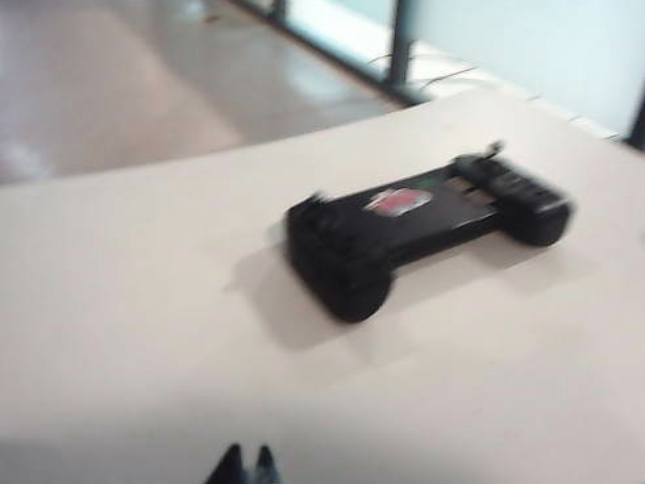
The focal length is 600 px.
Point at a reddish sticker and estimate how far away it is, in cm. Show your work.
Position in the image: (391, 201)
Edges: (370, 202), (428, 202)
Size in the image = 428 - 370 = 58 px
Physical size ~ 4.7 cm
Depth = focal length * physical size / size in the image = 600 * 4.7 / 58 = 48.6 cm
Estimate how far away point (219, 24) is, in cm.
340.7
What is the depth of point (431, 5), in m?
2.24
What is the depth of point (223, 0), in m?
3.79
